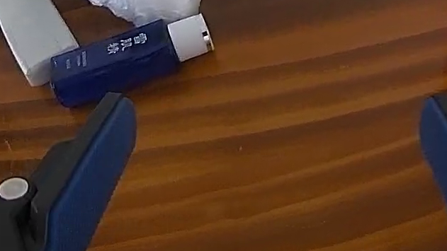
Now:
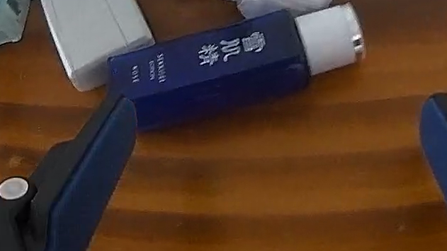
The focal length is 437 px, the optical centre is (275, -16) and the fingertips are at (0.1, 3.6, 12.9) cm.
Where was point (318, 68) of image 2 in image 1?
[184, 56]
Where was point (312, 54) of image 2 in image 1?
[177, 44]
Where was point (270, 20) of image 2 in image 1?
[152, 26]
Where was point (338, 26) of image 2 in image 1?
[194, 27]
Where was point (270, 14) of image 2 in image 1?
[151, 23]
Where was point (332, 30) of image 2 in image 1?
[190, 29]
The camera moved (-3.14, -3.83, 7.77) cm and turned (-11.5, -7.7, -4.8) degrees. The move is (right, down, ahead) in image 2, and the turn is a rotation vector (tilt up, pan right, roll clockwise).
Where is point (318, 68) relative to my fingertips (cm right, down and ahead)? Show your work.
Same point in image 1: (184, 56)
Lens distortion: small
Corrected for the turn = (184, 56) rotated by (11.5, 7.7, 4.8) degrees = (243, -38)
Disparity in y = -38 - 68 = -106 px
Pixels from centre = -38 - (-16) = -22 px
Depth = (focal length * move down - pixels from centre * move ahead) / disparity = (437 * (-3.83) - (-22) * 7.77) / (-106) = (-1673.71 - (-170.94)) / (-106) = -1502.77 / (-106) = 14.2 cm
Right of the camera = (x - centre x) * depth / focal length = (318 - 275) * 14.2 / 437 = 1.4 cm
Down from the camera = (y - centre y) * depth / focal length = (68 - (-16)) * 14.2 / 437 = 2.7 cm
From the fingertips = (right, down, depth) - fingertips = (1.4, 2.7, 14.2) - (0.1, 3.6, 12.9) = (1.3, -0.9, 1.3) cm
Between the fingers? maybe
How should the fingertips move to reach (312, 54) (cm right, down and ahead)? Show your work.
Same point in image 1: (177, 44)
Lens distortion: small
Corrected for the turn = (177, 44) rotated by (11.5, 7.7, 4.8) degrees = (237, -50)
Disparity in y = -50 - 54 = -104 px
Pixels from centre = -50 - (-16) = -34 px
Depth = (focal length * move down - pixels from centre * move ahead) / disparity = (437 * (-3.83) - (-34) * 7.77) / (-104) = (-1673.71 - (-264.18)) / (-104) = -1409.53 / (-104) = 13.6 cm
Right of the camera = (x - centre x) * depth / focal length = (312 - 275) * 13.6 / 437 = 1.2 cm
Down from the camera = (y - centre y) * depth / focal length = (54 - (-16)) * 13.6 / 437 = 2.2 cm
From the fingertips = (right, down, depth) - fingertips = (1.2, 2.2, 13.6) - (0.1, 3.6, 12.9) = (1.1, -1.4, 0.7) cm
Between the fingers? maybe
